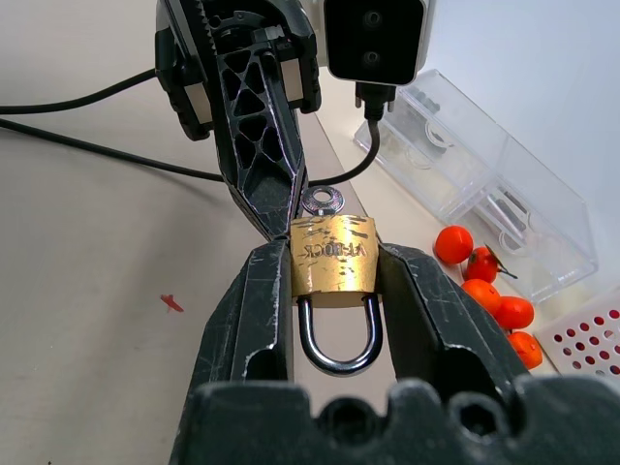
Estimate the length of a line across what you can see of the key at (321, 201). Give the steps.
Actual size ≈ 1.3 cm
Endpoints: (301, 201), (344, 201)
Apparent size = 344 - 301 = 43 px
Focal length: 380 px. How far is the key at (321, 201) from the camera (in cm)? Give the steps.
Depth = focal length * actual size / apparent size = 380 * 1.3 / 43 = 11.5 cm
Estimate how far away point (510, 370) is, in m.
0.063
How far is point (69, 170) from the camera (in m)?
0.248
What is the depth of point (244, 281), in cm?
8.2
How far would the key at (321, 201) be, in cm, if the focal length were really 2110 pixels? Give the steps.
Depth = focal length * actual size / apparent size = 2110 * 1.3 / 43 = 63.8 cm
